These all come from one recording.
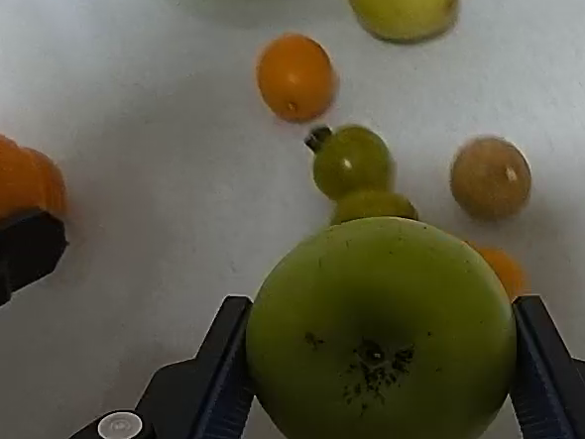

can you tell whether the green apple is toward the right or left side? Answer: Right.
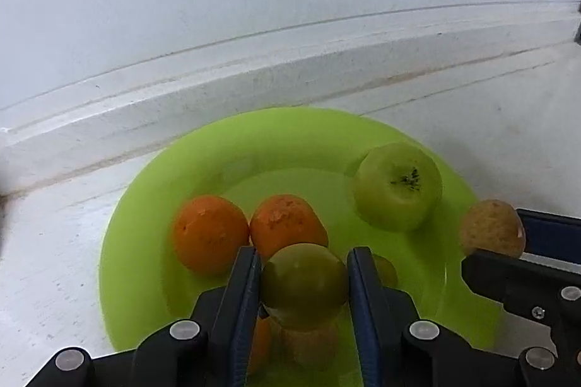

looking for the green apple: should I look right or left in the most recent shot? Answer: Right.
